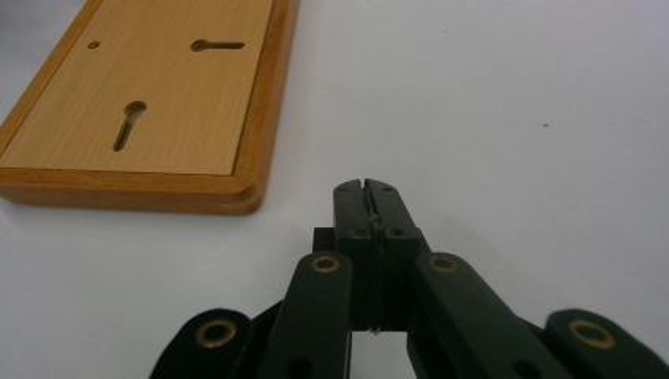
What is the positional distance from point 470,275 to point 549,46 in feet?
0.63

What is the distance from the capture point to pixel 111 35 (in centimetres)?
18.4

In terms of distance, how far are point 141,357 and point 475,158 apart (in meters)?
0.16

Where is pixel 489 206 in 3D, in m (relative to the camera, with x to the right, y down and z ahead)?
(0.069, 0.008, 0.151)

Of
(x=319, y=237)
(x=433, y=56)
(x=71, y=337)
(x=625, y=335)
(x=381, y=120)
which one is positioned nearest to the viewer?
(x=625, y=335)

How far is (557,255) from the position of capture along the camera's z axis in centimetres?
14.0

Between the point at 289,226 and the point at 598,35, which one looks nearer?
the point at 289,226

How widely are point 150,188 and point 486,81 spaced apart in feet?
0.57

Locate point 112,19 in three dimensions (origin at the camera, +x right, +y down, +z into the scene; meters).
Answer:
(-0.124, -0.095, 0.191)

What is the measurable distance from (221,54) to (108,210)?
93 millimetres

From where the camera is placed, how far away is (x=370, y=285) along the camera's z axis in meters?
0.07

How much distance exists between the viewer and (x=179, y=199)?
5.59 inches

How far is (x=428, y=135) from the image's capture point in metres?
0.17

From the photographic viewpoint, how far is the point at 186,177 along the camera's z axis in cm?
13.9

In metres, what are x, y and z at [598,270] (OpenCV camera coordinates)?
(0.107, 0.033, 0.137)

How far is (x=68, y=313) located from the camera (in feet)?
0.45

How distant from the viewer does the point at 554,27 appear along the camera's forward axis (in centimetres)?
20.5

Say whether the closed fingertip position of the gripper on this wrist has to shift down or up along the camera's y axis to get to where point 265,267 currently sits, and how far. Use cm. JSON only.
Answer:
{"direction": "down", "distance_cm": 2.6}

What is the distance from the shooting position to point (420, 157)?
0.539 feet

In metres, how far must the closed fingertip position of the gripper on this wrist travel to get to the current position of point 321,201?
0.04

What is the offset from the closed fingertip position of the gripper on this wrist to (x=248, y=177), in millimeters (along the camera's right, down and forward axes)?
(-43, -11, 26)

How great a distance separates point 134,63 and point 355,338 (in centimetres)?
16.7

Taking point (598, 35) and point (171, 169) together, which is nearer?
point (171, 169)

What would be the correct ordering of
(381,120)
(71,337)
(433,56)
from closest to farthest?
1. (71,337)
2. (381,120)
3. (433,56)

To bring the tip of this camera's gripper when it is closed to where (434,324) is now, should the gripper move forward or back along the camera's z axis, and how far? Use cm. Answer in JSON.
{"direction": "back", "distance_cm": 5.2}

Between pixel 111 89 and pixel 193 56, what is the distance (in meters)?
0.04
